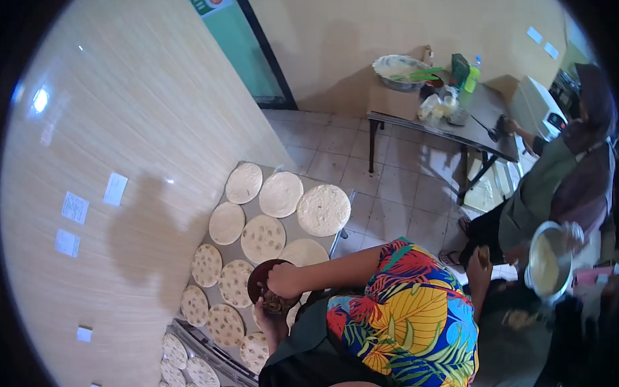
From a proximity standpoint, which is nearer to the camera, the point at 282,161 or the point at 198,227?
the point at 198,227

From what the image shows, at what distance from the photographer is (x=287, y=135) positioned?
6.381ft

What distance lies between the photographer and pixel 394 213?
139.1 centimetres

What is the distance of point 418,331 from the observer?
0.12 meters

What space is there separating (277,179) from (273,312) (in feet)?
1.81

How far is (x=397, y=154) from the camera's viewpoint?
151.7cm

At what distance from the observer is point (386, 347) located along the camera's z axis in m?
0.12

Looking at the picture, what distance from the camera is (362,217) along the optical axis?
57.08 inches

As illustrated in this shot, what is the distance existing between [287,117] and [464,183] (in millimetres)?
1749

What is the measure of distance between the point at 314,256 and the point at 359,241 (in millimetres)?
747

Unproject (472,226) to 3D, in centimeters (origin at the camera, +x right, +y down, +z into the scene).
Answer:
(118.5, 22.8, 113.1)

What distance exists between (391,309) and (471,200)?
5.090 ft

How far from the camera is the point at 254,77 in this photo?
1823 mm

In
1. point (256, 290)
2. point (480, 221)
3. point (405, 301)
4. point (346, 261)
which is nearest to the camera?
point (405, 301)

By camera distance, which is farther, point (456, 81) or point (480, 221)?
point (480, 221)

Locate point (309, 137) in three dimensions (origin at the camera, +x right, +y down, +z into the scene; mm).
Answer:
(-2, -519, 1864)

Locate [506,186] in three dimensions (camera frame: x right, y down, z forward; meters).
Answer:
(1.539, -0.078, 1.044)

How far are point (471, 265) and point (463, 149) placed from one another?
1.34 meters

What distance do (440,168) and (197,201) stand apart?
167.6 centimetres

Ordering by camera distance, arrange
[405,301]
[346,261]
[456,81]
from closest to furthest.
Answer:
[405,301] < [346,261] < [456,81]

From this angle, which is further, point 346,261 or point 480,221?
point 480,221

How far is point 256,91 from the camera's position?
2.02 metres

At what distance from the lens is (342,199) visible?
749 mm
